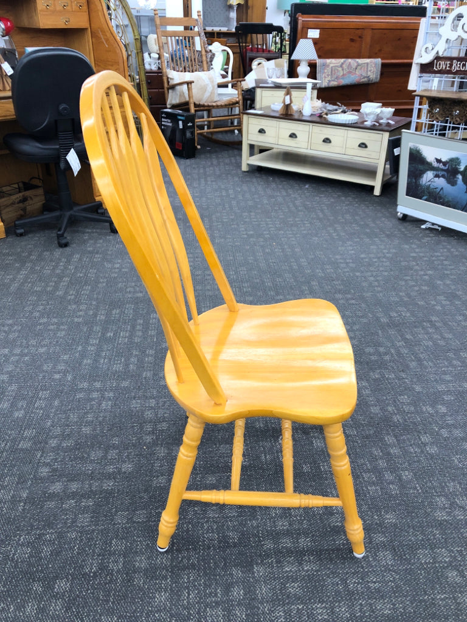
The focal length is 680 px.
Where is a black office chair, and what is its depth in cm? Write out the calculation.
Location: (51, 129)
Endpoints: (44, 47), (62, 245)
Apparent size = √((62 - 44)² + (245 - 47)²) = 199 px
Real size ≈ 104.2 cm
Distance = focal length · real size / apparent size = 680 · 104.2 / 199 = 356.1 cm
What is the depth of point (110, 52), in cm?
401.2
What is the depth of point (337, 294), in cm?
339.3
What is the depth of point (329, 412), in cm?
209.8
